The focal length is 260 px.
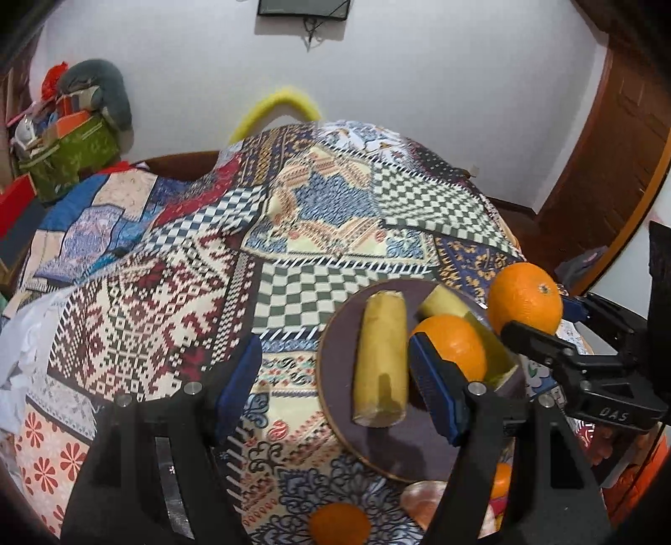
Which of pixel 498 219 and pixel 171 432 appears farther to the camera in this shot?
pixel 498 219

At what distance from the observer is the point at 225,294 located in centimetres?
21.6

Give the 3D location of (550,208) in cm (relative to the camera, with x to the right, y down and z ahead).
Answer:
(175.8, -51.1, 152.8)

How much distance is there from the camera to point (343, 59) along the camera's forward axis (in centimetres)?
92.3

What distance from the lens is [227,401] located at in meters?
0.071

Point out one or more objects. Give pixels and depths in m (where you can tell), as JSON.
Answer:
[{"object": "small orange fruit", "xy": [340, 524]}, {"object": "patchwork cloth", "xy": [168, 302], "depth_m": 0.187}]

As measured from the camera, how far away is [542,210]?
161.7cm

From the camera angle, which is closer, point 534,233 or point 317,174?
point 317,174

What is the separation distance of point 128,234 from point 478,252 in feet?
2.473

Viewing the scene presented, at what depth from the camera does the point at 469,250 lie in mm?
340

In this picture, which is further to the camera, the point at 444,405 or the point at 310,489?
the point at 310,489

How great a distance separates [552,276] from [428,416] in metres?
1.840

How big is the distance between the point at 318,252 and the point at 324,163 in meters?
0.182

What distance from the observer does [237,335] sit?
19.7 centimetres

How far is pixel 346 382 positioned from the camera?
0.175m

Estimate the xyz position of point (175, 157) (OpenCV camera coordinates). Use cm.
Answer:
(-49.7, -35.0, 62.5)

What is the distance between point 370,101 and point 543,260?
1.580 meters

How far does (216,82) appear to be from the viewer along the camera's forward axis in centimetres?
90.2
